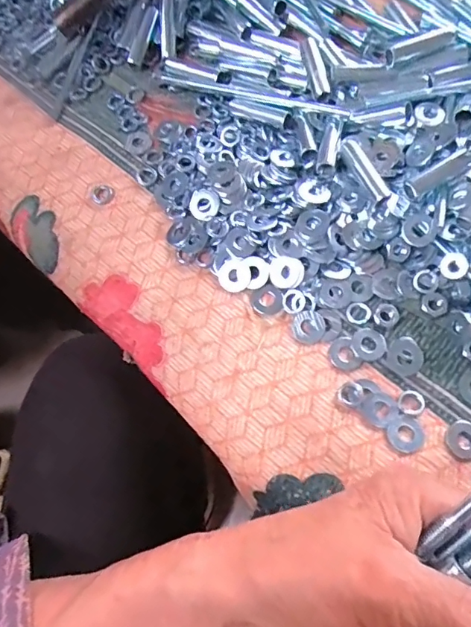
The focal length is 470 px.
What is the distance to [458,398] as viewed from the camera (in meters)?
0.250

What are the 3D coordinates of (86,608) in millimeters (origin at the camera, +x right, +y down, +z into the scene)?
(-64, 128, 206)

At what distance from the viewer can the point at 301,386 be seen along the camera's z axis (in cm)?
25.6

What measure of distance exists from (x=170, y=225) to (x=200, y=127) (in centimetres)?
7.8

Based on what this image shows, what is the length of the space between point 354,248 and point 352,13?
19.2 cm

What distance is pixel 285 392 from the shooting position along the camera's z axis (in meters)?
0.255

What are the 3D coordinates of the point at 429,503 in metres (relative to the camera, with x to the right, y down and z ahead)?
(0.074, 0.073, 0.181)

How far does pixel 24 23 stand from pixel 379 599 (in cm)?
48.6

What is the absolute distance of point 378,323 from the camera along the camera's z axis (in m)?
0.267

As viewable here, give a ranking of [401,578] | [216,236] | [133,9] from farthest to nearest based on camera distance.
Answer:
[133,9]
[216,236]
[401,578]

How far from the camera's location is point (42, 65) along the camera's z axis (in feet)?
1.226

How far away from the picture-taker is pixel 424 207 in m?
0.276

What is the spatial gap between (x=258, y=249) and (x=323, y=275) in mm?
42

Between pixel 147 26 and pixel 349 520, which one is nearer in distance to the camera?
pixel 349 520

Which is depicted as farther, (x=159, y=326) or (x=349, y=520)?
(x=159, y=326)

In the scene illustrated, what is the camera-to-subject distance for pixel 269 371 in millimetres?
261

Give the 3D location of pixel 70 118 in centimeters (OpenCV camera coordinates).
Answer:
(-12.3, -14.5, 35.4)

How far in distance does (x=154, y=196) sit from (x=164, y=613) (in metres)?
0.233

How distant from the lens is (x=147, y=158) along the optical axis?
0.323 meters

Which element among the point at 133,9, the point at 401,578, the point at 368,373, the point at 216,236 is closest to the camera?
the point at 401,578

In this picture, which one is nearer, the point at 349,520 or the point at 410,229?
the point at 349,520

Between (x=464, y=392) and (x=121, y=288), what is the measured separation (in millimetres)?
204

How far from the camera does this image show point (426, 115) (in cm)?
29.8
